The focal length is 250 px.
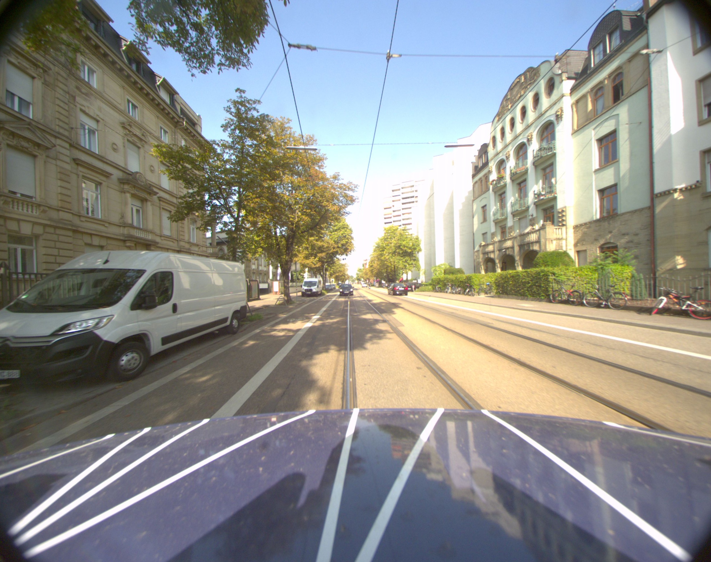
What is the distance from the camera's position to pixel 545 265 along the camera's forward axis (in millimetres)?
15442

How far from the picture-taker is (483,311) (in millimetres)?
12854

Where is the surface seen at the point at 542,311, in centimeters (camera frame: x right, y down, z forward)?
(867, 130, 1164)

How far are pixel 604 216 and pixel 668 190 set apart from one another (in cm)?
436

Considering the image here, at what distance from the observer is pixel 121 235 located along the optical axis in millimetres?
16416

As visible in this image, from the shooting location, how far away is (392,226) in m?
61.2

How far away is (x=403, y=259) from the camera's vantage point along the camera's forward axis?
1895 inches

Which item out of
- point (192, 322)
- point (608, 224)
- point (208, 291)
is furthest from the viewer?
point (608, 224)

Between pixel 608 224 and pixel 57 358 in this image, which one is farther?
pixel 608 224

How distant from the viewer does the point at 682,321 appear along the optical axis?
318 inches

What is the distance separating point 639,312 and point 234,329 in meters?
14.8

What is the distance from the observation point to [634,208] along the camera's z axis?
14.8m

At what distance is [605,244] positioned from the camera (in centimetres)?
1667

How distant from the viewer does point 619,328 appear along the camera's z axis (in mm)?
8016

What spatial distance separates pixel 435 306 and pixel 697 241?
12792 mm

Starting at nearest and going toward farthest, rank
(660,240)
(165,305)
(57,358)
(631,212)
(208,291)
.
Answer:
(57,358) → (165,305) → (208,291) → (660,240) → (631,212)

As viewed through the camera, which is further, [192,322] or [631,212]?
[631,212]

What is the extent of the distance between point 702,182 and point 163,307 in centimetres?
2251

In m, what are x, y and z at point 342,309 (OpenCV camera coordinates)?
(-0.93, 1.59, 15.63)

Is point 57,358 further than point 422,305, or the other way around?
point 422,305

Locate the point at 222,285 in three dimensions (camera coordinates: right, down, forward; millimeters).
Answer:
(-4127, 53, 7639)

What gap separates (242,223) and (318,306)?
8764 millimetres

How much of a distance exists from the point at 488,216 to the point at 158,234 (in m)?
33.6
